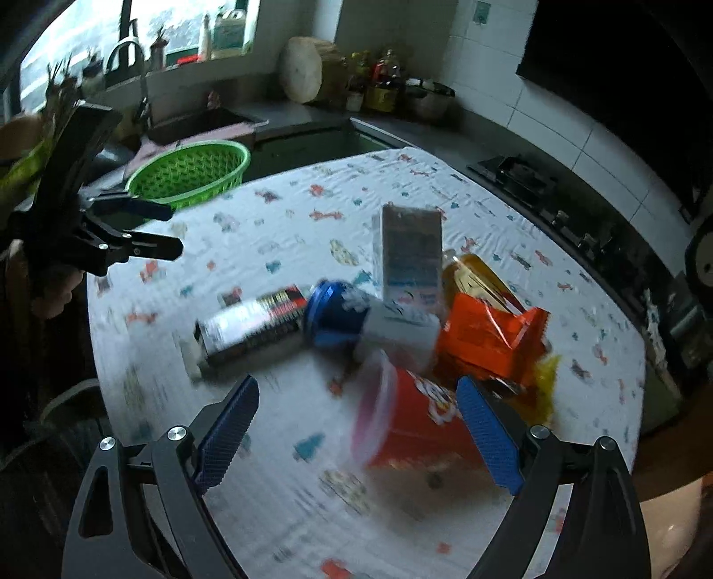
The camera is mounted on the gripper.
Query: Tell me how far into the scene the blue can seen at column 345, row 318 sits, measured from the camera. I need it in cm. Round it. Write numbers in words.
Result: twenty-one centimetres
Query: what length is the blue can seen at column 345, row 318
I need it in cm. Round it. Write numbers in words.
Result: eleven centimetres
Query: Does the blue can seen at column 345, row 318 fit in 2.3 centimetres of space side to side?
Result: no
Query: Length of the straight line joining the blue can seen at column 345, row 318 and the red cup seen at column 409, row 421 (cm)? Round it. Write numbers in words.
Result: nine centimetres
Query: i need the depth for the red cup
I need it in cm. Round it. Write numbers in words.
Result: fifteen centimetres
